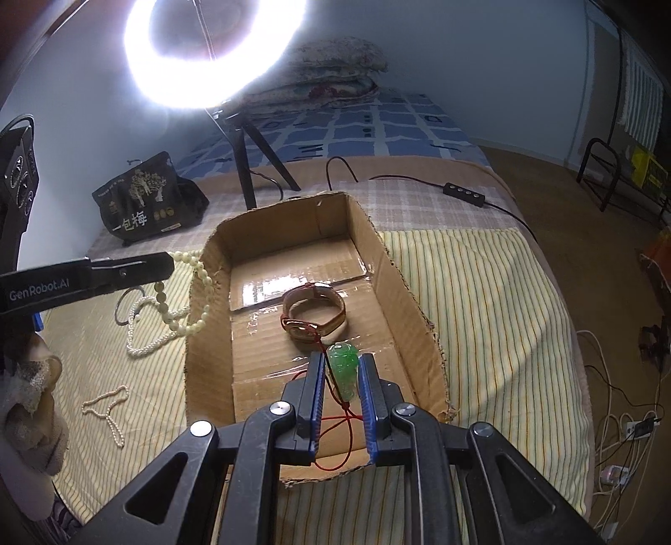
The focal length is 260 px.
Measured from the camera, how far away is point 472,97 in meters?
1.065

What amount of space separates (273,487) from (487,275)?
0.286m

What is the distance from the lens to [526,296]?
0.233m

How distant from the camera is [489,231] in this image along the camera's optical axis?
0.298 m

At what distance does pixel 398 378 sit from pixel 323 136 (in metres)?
0.686

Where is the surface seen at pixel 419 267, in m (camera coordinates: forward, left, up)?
(0.278, -0.092, 0.027)

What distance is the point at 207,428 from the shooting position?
0.066 meters

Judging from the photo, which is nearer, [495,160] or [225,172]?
[225,172]

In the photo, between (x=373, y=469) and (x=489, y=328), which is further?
(x=489, y=328)

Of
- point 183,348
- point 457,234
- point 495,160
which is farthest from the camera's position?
point 495,160

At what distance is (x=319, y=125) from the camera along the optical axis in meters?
0.713

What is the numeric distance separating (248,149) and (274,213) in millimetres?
508

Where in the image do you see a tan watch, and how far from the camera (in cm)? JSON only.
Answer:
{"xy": [315, 315], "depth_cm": 25.4}

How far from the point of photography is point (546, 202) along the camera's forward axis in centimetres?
91.5

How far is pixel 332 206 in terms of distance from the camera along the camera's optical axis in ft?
0.947

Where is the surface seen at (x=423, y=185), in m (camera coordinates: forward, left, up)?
(0.390, -0.143, 0.177)

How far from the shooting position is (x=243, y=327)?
253mm

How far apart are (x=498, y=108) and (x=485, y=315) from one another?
5.465ft

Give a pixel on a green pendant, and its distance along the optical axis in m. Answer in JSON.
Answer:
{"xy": [345, 369], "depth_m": 0.122}

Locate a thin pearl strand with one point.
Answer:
(105,407)
